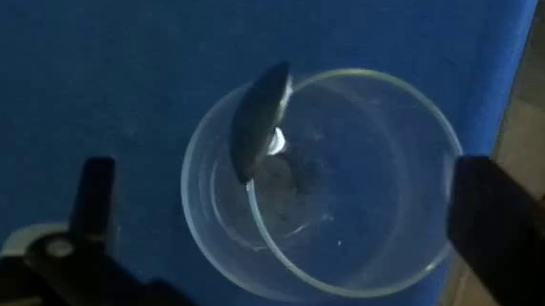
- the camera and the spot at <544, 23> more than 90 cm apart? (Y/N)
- Y
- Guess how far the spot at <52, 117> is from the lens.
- 28.8 cm
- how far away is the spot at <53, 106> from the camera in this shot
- 28.9 cm
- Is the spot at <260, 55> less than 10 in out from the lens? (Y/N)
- N
